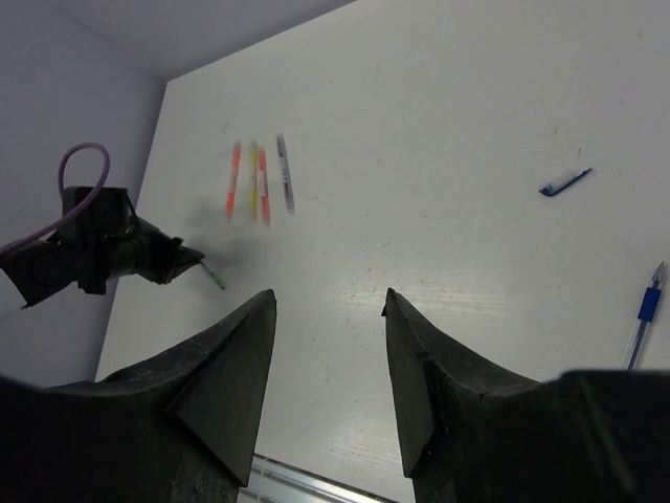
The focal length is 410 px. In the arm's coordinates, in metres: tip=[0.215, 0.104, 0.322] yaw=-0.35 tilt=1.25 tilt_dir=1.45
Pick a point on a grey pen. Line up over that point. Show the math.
Grey pen: at (652, 296)
Going straight down, the gripper lands at: (522, 351)
Error right in the image ≈ 0.111 m
Error up in the image ≈ 0.042 m
Image right, in the arm's axes = (cos(yaw), sin(yaw)) = (cos(-0.35), sin(-0.35)) = (0.939, -0.343)
Image up, in the arm's axes = (-sin(yaw), cos(yaw)) = (0.343, 0.939)
Move = error right × image right + error up × image up = 0.111 × (0.939, -0.343) + 0.042 × (0.343, 0.939) = (0.119, 0.001) m
New position = tip + move = (0.215, 0.104) + (0.119, 0.001) = (0.334, 0.105) m
Distance to move = √(0.119² + 0.001²) = 0.119 m
Lined up to begin with (within 0.02 m)? 0.119 ≥ 0.02, so no
